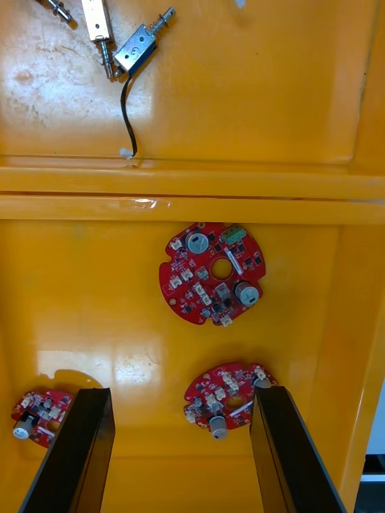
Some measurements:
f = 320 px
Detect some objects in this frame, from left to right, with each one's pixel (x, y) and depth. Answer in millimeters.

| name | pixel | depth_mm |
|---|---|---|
| red circuit board | [48, 408] | 296 |
| red circuit board | [188, 284] | 263 |
| red circuit board | [226, 390] | 294 |
| yellow plastic bin | [268, 118] | 241 |

